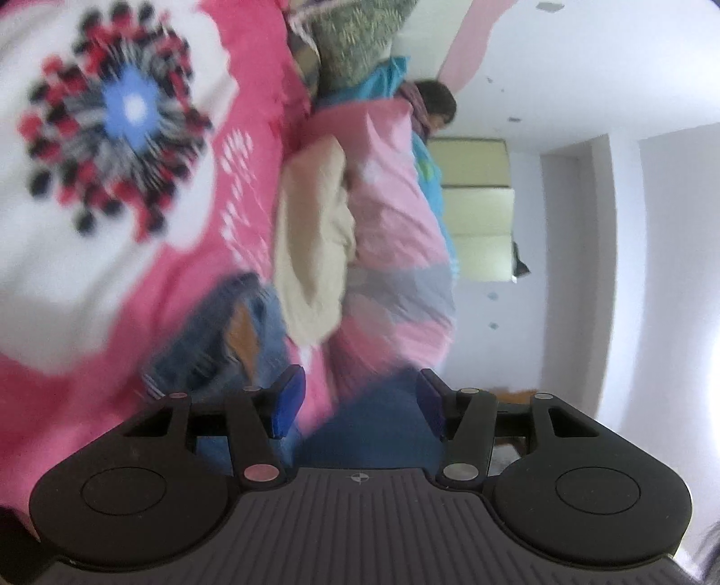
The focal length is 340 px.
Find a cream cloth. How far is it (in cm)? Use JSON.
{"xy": [311, 243], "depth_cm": 42.4}
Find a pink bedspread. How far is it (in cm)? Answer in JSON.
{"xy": [252, 112], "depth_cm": 28.9}
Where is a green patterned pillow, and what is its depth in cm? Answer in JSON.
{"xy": [355, 35], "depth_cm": 42.1}
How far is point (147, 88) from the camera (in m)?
0.117
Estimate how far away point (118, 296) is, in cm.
10.9
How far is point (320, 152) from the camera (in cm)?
41.8
